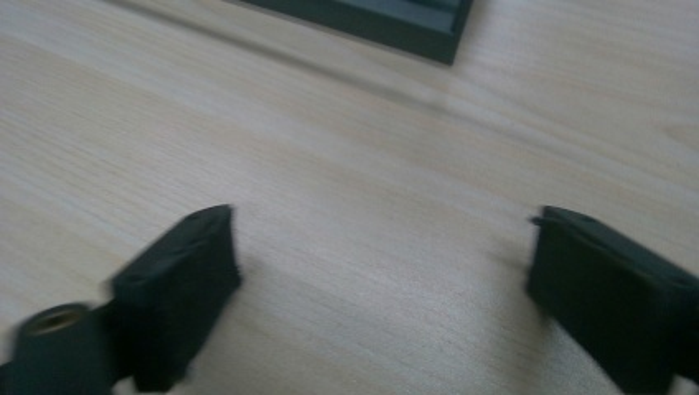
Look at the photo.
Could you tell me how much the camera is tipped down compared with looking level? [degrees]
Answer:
Around 62°
